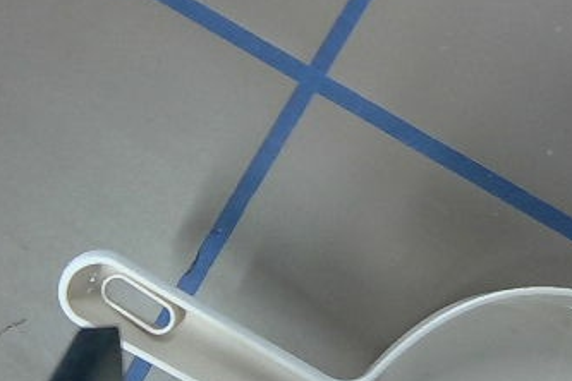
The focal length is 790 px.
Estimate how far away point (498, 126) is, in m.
0.399
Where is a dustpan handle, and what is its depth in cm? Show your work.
Pixel: (201, 349)
Opposite edges: (178, 379), (216, 313)
Size in the image = √((216 − 178)² + (379 − 313)²) = 76 px
Real size ≈ 3.7 cm
Distance from the camera = focal length × real size ÷ size in the image = 790 × 3.7 ÷ 76 = 38.5 cm
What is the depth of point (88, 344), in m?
0.136
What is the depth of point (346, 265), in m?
0.399
